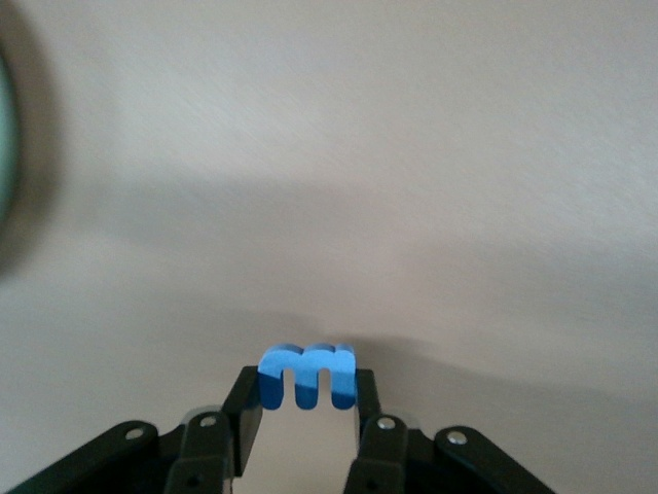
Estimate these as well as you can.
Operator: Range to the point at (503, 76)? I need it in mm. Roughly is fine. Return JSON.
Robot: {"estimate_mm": 165}
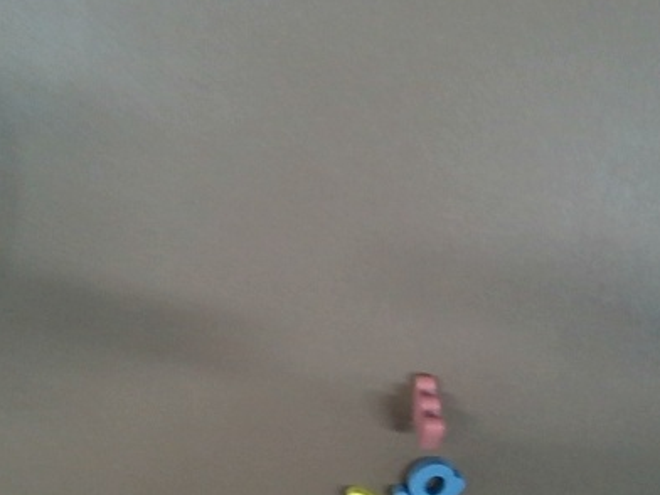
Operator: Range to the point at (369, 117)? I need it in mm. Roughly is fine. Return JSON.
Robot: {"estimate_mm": 295}
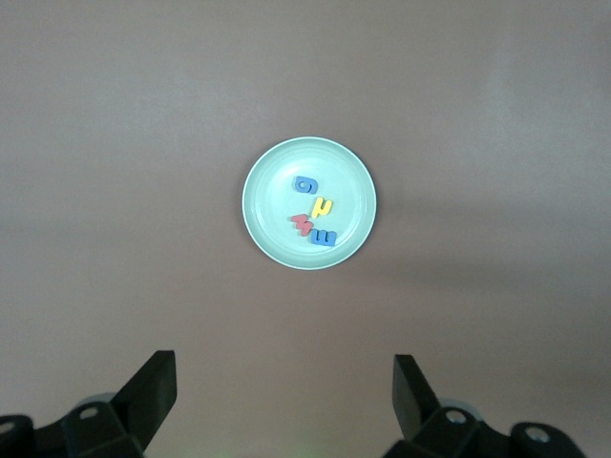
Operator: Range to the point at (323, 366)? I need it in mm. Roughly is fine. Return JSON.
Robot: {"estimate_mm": 633}
